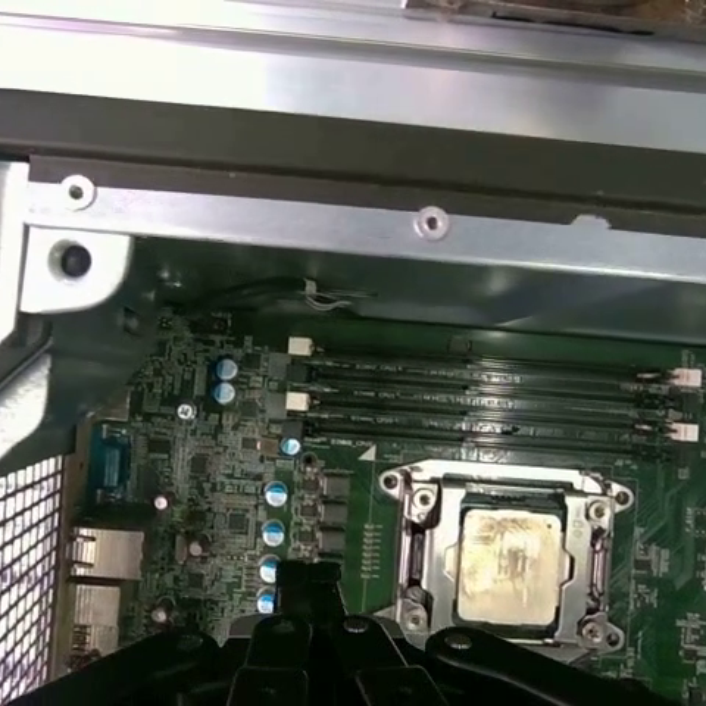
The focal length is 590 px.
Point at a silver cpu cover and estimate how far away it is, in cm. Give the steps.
Pixel: (503, 547)
Endpoints: (398, 552), (610, 566)
Size in the image = √((610 - 398)² + (566 - 552)²) = 212 px
Physical size ≈ 8.3 cm
Distance = focal length · physical size / size in the image = 590 · 8.3 / 212 = 23.1 cm
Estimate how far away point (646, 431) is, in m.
0.228
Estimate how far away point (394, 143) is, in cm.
8.1
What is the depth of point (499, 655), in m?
0.101
